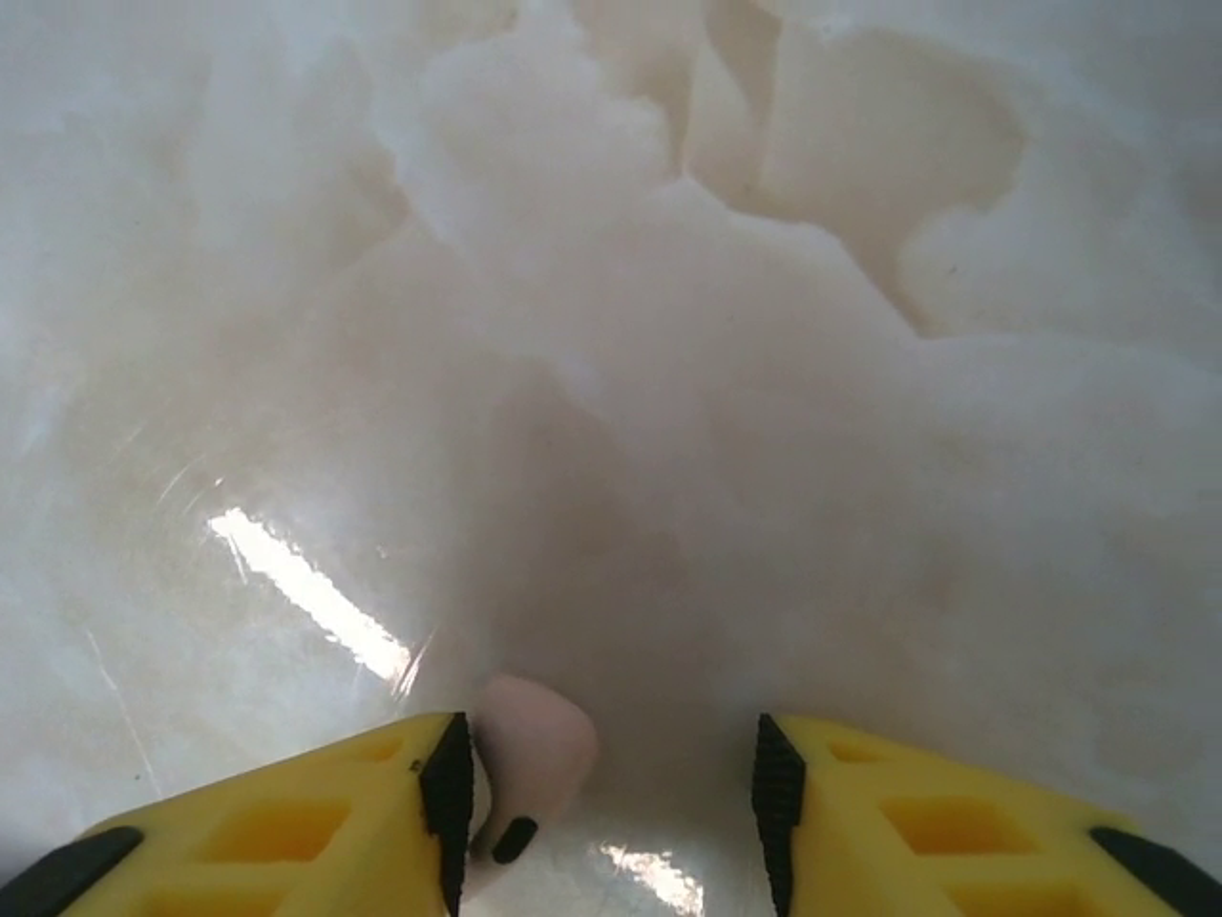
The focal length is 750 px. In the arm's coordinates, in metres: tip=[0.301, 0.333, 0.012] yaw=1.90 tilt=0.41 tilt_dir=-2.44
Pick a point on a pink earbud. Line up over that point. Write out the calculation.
Pink earbud: at (531, 751)
Where the gripper would land: (619, 741)
Gap right in the picture: about -0.011 m
Gap up in the picture: about -0.001 m
Picture right, in the arm's axes = (cos(yaw), sin(yaw)) = (cos(1.90), sin(1.90)) = (-0.323, 0.946)
Picture up, in the arm's axes = (-sin(yaw), cos(yaw)) = (-0.946, -0.323)
Move = gap right * picture right + gap up * picture up = -0.011 * (-0.323, 0.946) + (-0.001) * (-0.946, -0.323) = (0.004, -0.010) m
Target = tip + move = (0.301, 0.333) + (0.004, -0.010) = (0.305, 0.323) m
Length of the move = sqrt(0.004^2 + (-0.010)^2) = 0.011 m
Already lined up (within 0.02 m)? 0.011 < 0.02, so yes
